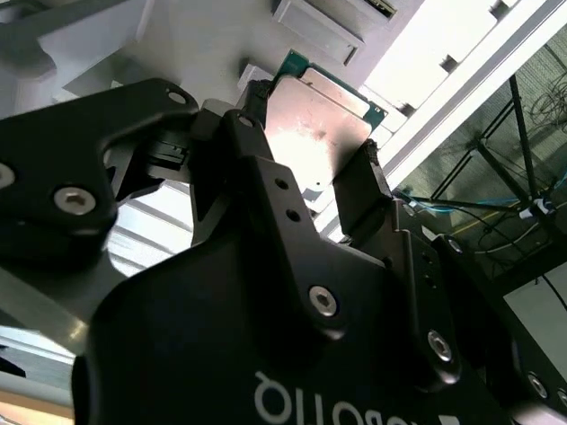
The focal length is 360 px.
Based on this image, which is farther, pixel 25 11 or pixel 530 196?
pixel 530 196

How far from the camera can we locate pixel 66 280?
0.063 meters

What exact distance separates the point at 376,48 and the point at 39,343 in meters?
0.541

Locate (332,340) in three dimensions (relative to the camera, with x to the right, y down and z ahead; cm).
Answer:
(0.9, 2.3, 6.5)

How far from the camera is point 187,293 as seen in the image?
6.5cm

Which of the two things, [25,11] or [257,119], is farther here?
[25,11]

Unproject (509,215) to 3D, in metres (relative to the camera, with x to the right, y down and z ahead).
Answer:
(0.858, 0.010, 1.346)

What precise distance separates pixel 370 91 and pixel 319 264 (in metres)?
0.212

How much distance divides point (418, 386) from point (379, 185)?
0.082 metres

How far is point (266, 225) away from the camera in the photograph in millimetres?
79

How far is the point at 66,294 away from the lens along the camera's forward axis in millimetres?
61

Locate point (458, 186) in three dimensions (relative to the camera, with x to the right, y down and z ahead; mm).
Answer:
(628, -93, 1274)

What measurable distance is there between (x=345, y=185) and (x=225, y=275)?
0.098 metres

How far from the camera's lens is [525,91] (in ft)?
3.592

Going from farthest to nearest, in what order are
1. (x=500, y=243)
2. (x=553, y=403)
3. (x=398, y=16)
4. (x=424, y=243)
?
(x=500, y=243) → (x=398, y=16) → (x=424, y=243) → (x=553, y=403)

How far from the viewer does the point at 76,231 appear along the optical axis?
0.060 meters

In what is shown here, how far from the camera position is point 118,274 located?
69 millimetres

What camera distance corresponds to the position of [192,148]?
0.109 meters

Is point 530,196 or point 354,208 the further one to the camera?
point 530,196

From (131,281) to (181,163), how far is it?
55 millimetres

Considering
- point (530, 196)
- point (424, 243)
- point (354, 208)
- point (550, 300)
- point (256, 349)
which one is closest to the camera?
point (256, 349)

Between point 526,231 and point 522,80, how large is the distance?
62.1 centimetres

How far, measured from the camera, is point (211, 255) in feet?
0.245
